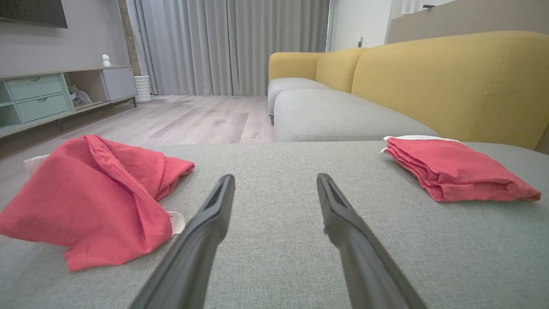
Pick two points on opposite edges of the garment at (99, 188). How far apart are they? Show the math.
Real span ~ 15.2 cm
Edges: (78, 270), (112, 141)
Span in the image = sqrt((112 - 78)**2 + (270 - 141)**2) = 133 px
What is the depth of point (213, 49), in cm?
328.4
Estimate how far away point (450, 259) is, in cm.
20.8
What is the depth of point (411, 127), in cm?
74.9
